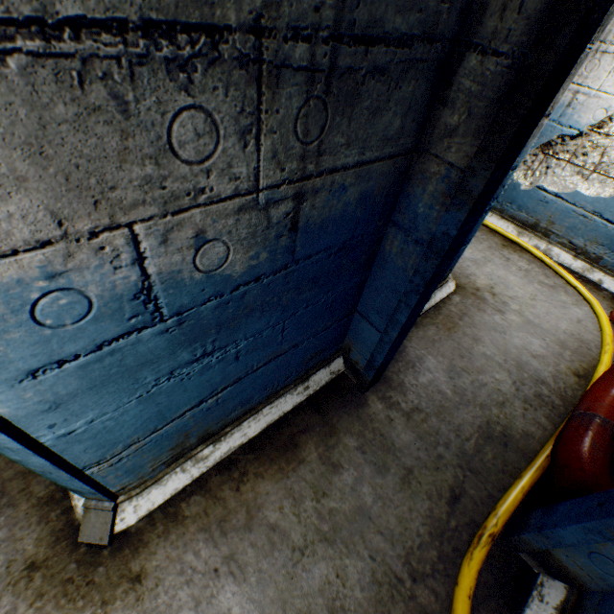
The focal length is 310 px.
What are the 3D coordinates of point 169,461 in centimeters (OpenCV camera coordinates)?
(-71, 80, 159)

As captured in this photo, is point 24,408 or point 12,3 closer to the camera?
point 12,3

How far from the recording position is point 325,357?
2148 mm

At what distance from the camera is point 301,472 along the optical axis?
1.85 meters

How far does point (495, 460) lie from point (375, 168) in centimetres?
206

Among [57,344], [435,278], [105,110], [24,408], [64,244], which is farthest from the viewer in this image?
[435,278]

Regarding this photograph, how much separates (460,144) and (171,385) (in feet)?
4.54

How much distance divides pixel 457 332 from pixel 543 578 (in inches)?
66.2

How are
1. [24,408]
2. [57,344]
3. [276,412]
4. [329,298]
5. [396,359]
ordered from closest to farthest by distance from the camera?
1. [57,344]
2. [24,408]
3. [329,298]
4. [276,412]
5. [396,359]

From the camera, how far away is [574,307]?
3266 mm

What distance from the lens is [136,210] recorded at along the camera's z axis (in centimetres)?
67

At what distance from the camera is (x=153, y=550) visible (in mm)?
1524

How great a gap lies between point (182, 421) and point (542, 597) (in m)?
1.99

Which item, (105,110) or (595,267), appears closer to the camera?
(105,110)

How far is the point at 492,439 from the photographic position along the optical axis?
7.05 feet

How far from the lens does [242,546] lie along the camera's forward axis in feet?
5.18

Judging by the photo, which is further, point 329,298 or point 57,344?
point 329,298

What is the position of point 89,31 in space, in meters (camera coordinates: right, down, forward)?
(-0.32, -0.41, 0.46)

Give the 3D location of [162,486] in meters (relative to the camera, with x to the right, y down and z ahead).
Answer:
(-0.76, 0.95, 1.62)

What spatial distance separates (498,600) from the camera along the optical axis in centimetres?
157

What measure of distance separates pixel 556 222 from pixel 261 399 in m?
4.08

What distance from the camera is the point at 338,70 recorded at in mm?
770

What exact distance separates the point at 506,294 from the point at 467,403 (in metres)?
1.57
